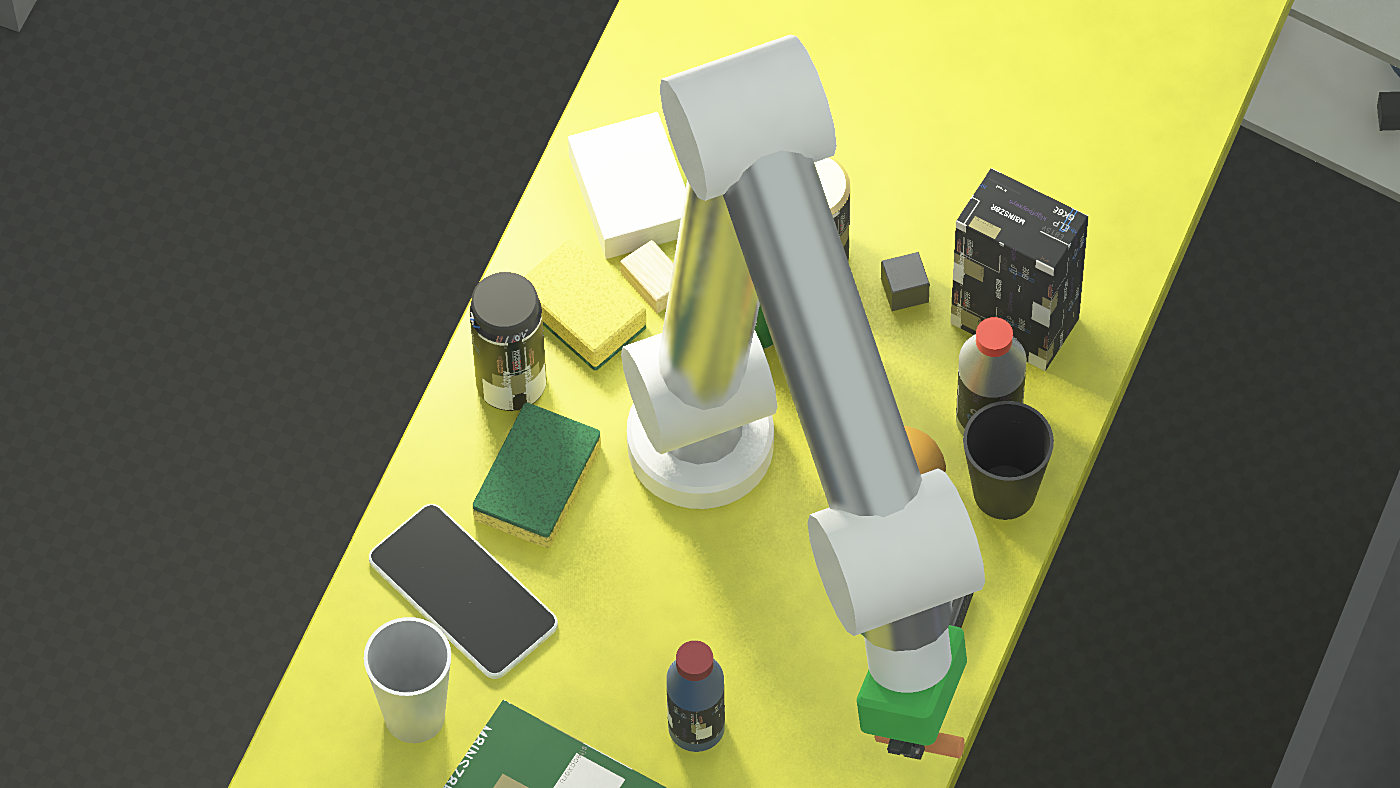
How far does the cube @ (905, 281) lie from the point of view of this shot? Approximately 4.95 m.
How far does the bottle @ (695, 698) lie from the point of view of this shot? Approximately 4.69 m.
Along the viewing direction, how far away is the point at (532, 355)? Approximately 4.86 m.
